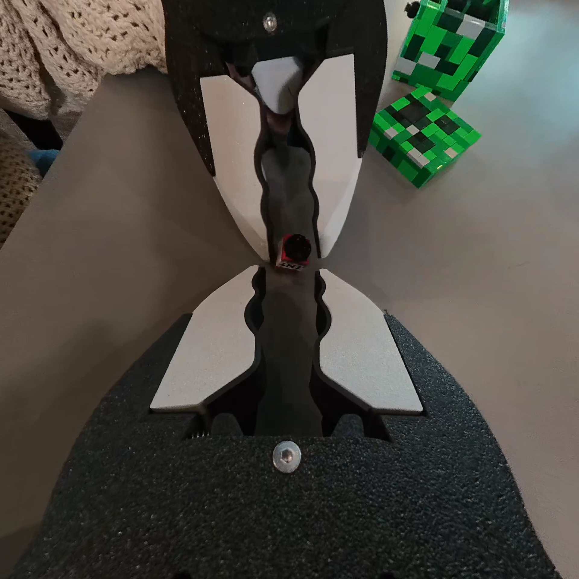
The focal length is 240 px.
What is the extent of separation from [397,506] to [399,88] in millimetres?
299

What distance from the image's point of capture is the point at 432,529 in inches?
1.60

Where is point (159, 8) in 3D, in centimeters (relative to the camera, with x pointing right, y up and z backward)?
(-9.2, 19.9, -17.2)

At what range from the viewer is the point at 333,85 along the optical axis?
0.358 ft

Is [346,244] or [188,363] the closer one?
[188,363]

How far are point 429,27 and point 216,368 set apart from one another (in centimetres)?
28.6

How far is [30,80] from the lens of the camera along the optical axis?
230mm

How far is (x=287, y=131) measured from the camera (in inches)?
6.06

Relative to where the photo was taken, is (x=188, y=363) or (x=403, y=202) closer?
(x=188, y=363)

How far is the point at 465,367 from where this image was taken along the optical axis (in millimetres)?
150

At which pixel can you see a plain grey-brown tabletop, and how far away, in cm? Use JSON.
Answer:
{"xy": [125, 251], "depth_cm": 15.1}

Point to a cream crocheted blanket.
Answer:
(63, 47)

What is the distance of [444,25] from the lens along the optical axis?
0.606ft

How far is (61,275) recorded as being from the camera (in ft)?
0.466

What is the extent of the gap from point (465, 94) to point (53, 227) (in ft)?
1.166

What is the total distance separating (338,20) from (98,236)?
0.551 ft

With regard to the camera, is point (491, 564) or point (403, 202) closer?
point (491, 564)

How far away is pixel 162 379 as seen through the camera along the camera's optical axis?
68mm

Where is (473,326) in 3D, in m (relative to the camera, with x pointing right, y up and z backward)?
(0.121, -0.024, -0.159)
